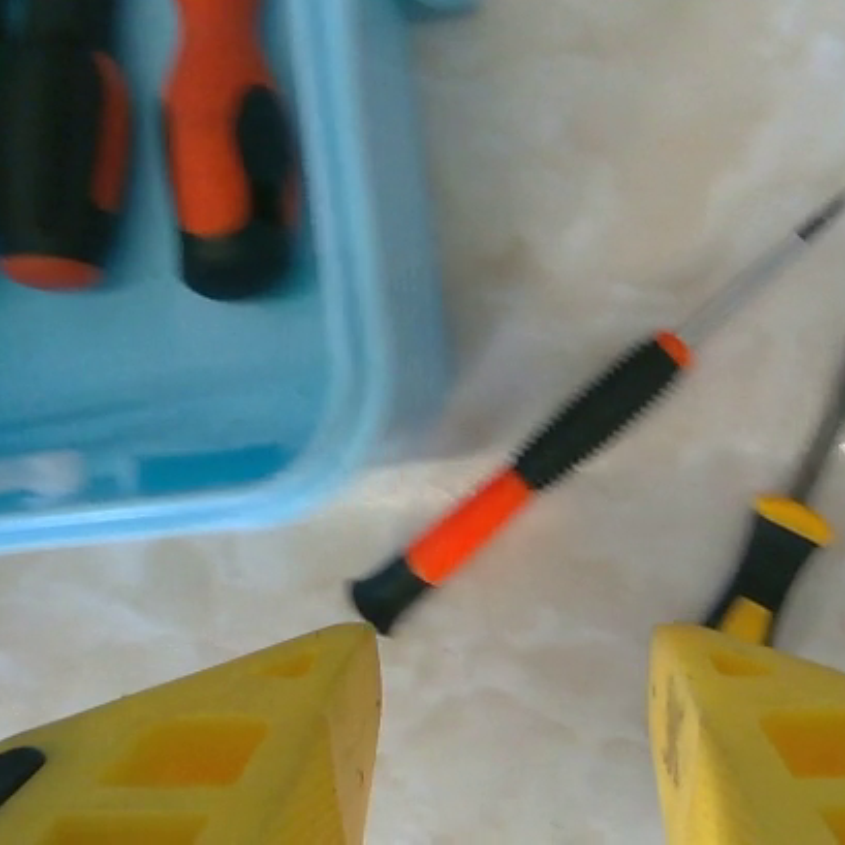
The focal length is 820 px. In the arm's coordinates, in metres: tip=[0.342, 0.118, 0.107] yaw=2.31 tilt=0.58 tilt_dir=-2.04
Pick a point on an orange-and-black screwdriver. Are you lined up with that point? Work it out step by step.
Orange-and-black screwdriver: pixel (230, 141)
Spot straight below the gripper: (605, 544)
Offset right in the picture ≈ -0.078 m
Offset up in the picture ≈ 0.091 m
Picture right, in the arm's axes = (cos(yaw), sin(yaw)) = (cos(2.31), sin(2.31)) = (-0.674, 0.739)
Picture up, in the arm's axes = (-sin(yaw), cos(yaw)) = (-0.739, -0.674)
Move = offset right × picture right + offset up × picture up = -0.078 × (-0.674, 0.739) + 0.091 × (-0.739, -0.674) = (-0.015, -0.119) m
New position = tip + move = (0.342, 0.118) + (-0.015, -0.119) = (0.327, -0.001) m
Length of the move = √((-0.015)² + (-0.119)²) = 0.120 m
Lined up (within 0.02 m)? 0.120 ≥ 0.02, so no
